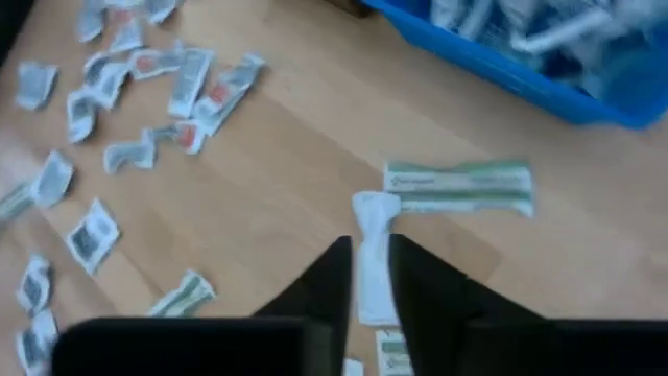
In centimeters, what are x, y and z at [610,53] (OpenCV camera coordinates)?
(13.9, -6.8, 16.9)

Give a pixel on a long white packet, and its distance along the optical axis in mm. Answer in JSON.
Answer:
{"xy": [373, 256], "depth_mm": 227}

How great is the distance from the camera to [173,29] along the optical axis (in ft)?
1.061

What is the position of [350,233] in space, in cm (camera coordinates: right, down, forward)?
(1.0, 3.0, 23.6)

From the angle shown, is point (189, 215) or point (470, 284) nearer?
point (470, 284)

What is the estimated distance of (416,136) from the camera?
0.226 meters

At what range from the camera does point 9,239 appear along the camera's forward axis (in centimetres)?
38.7

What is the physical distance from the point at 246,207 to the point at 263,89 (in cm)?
9.7

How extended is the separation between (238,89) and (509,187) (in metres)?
0.219

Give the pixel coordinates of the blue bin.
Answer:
(543,77)

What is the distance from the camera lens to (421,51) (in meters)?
0.231

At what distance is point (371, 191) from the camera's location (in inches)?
9.19

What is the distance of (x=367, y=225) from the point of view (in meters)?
0.231

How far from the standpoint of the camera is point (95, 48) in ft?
1.194

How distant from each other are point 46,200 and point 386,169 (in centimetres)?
38.0

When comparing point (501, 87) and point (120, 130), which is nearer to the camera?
point (501, 87)

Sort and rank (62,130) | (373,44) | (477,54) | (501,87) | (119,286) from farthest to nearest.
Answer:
(62,130)
(119,286)
(373,44)
(501,87)
(477,54)

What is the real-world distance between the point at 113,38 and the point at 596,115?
1.405ft

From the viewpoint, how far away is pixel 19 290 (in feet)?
1.216

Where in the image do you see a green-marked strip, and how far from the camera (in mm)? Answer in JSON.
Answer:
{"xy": [458, 187], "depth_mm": 211}
